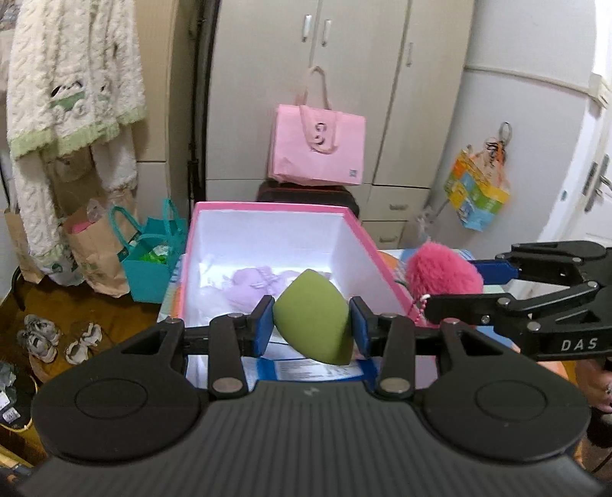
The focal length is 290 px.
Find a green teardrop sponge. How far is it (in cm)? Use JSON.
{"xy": [314, 315], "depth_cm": 13.8}
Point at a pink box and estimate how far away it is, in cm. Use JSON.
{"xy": [373, 249], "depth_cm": 32.5}
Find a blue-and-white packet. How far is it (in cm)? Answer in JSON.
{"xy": [306, 369], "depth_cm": 27.4}
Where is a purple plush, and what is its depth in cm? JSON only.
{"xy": [254, 285], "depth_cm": 29.5}
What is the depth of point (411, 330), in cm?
9.5
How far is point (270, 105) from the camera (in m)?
0.933
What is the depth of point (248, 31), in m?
0.761
